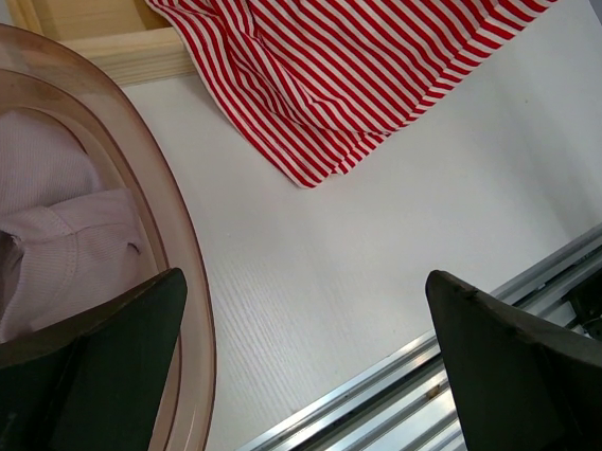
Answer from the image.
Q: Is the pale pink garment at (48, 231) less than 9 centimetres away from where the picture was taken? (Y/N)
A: N
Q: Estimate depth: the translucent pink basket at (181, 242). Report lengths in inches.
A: 10
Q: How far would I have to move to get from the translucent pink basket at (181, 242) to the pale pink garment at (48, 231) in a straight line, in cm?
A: 7
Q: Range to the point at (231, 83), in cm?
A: 36
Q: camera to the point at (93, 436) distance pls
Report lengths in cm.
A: 9
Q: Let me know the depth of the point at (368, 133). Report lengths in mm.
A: 368
